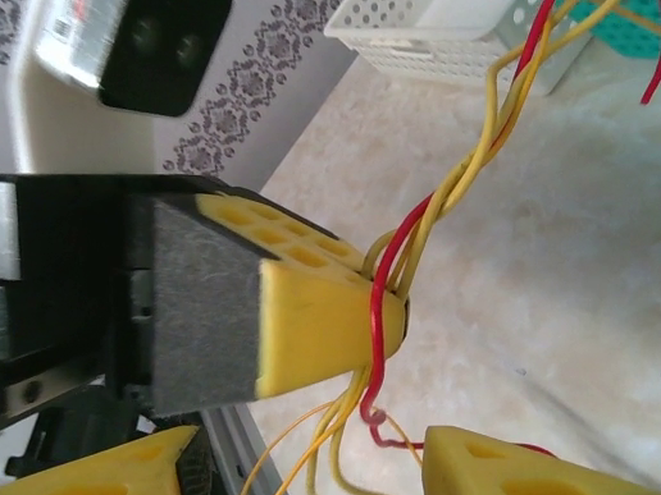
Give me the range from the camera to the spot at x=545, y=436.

About 25.8 centimeters.

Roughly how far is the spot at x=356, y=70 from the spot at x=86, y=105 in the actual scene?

Roughly 51.9 centimeters in a straight line.

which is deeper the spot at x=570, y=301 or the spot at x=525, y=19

The spot at x=525, y=19 is further away.

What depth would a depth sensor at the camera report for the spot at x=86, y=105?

Depth: 13.9 centimeters.

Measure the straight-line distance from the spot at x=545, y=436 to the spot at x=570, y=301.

Approximately 7.6 centimeters.

